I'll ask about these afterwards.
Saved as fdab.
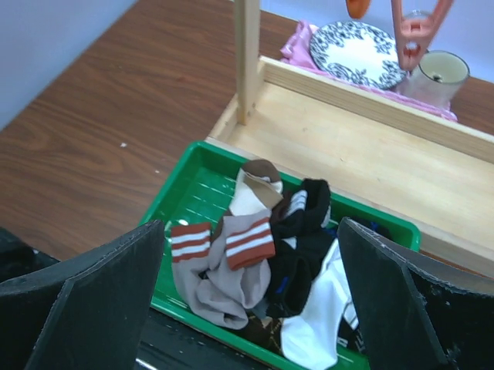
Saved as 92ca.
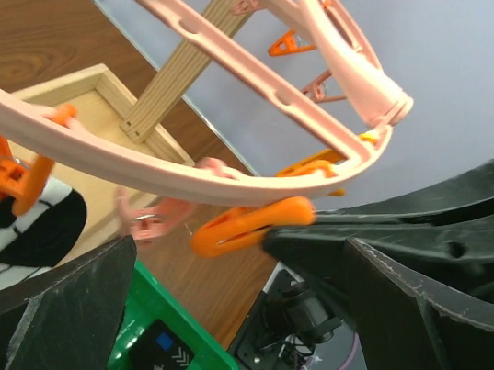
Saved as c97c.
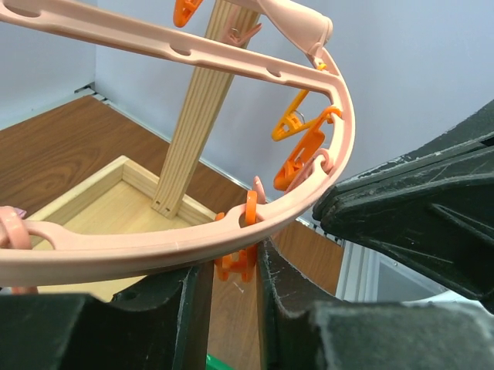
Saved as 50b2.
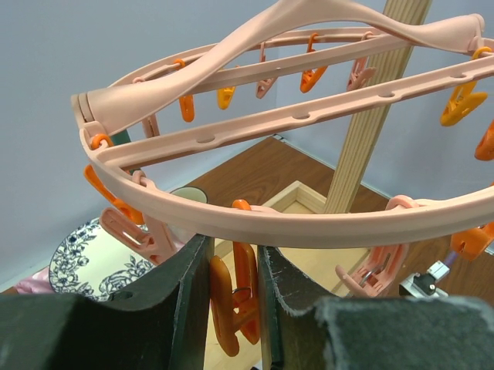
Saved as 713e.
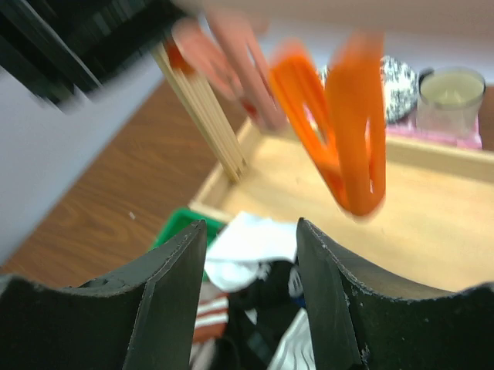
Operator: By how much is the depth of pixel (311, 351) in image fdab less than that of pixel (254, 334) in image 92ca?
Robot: 8.7 inches
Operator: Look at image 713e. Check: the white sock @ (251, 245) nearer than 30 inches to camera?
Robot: yep
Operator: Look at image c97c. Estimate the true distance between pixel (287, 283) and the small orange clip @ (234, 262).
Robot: approximately 1.7 inches
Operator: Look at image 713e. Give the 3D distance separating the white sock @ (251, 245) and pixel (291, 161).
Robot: approximately 8.6 inches
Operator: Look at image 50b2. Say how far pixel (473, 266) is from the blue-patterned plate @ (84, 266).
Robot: approximately 29.4 inches
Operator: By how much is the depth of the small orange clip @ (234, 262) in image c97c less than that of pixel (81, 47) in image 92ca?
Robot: 21.7 inches
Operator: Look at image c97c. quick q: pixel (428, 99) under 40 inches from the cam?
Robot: yep
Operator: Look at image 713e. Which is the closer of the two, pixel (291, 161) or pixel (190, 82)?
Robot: pixel (190, 82)
